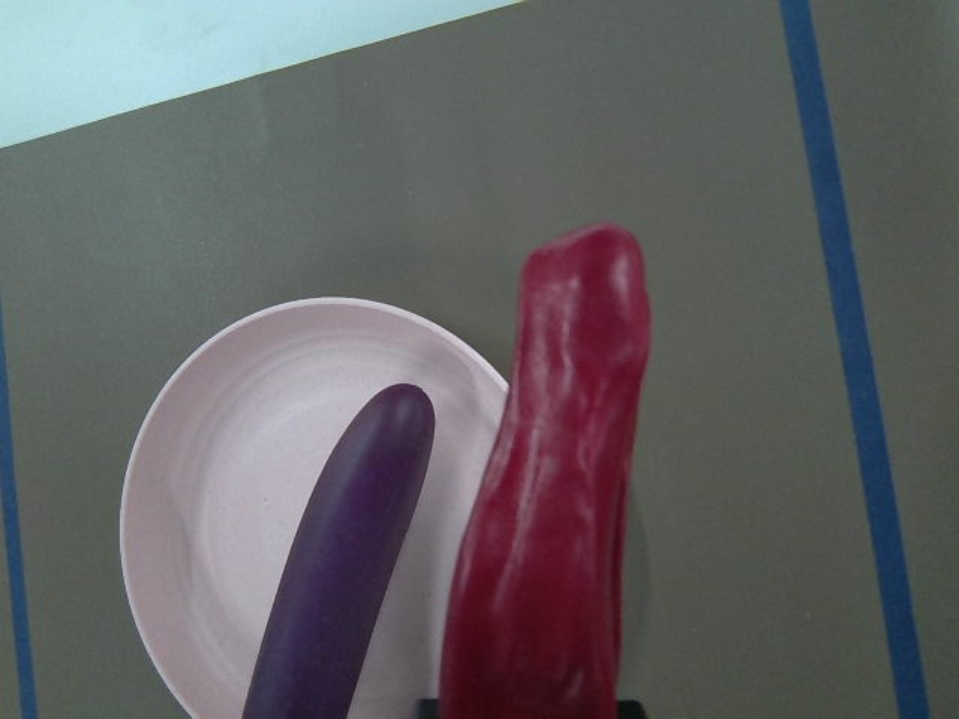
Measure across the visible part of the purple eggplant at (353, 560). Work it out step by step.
True size ≈ 4.0 cm
Edge pixels: (295, 541), (390, 572)
Size in the image = √((390 − 295)² + (572 − 541)²) = 100 px
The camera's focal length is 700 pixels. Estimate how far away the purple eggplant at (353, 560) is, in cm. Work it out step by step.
Depth = focal length × true size ÷ size in the image = 700 × 4.0 ÷ 100 = 28.0 cm
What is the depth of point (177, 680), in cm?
30.1
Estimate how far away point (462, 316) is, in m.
0.30
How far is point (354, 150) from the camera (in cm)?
31.5
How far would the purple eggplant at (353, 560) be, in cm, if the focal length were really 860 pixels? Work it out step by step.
Depth = focal length × true size ÷ size in the image = 860 × 4.0 ÷ 100 = 34.4 cm
